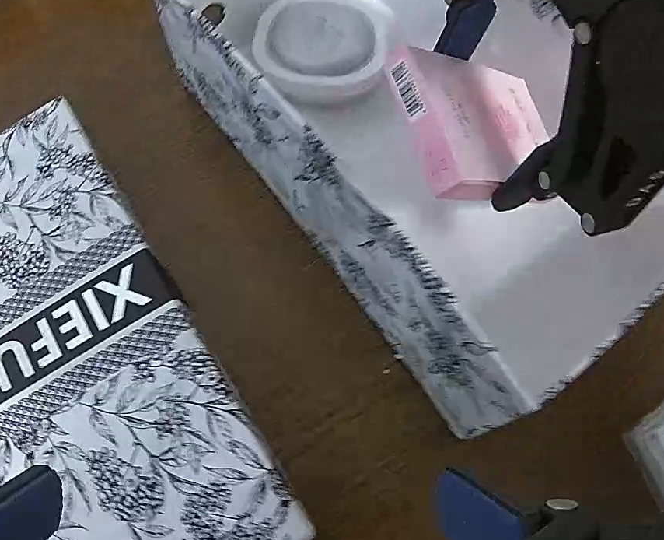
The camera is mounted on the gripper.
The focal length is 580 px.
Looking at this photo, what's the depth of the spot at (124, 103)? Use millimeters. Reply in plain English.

353 millimeters or so.

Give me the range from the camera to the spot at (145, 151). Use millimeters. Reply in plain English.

339 millimeters, roughly.

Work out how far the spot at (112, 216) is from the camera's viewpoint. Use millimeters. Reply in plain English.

Close to 280 millimeters.

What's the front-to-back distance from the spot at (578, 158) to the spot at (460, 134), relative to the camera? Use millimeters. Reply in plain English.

Estimated 47 millimeters.

